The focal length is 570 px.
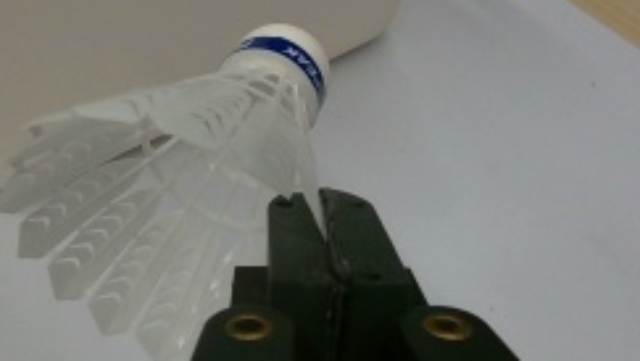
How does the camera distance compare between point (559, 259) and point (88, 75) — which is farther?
point (559, 259)

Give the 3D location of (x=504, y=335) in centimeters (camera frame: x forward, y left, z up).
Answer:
(23.4, -7.3, -6.2)

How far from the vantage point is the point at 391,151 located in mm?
285

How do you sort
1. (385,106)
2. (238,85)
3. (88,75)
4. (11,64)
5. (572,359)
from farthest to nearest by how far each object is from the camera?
(385,106)
(572,359)
(88,75)
(11,64)
(238,85)

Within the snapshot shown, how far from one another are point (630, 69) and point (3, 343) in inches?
13.74

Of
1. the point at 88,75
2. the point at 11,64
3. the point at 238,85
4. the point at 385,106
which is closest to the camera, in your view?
the point at 238,85

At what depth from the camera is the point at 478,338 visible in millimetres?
73

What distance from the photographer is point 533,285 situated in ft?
0.82

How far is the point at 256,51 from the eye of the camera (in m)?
0.12

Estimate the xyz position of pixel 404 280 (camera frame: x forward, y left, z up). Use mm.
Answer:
(81, -12, -14)

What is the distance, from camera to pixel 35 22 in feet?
0.58

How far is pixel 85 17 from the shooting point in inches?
7.35

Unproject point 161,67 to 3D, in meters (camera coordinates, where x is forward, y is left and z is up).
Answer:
(0.228, 0.064, 0.046)

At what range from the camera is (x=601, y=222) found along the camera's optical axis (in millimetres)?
274

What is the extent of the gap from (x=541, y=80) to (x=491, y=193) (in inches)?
3.54

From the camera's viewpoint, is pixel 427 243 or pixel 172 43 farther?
pixel 427 243

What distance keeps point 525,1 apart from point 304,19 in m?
0.18

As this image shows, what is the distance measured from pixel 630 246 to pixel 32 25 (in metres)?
0.26

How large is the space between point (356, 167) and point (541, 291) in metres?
0.10

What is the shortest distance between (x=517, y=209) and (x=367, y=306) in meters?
0.21

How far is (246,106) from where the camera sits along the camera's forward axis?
11.5 centimetres

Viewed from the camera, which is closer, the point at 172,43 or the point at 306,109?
the point at 306,109

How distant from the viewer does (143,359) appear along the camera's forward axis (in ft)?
0.68
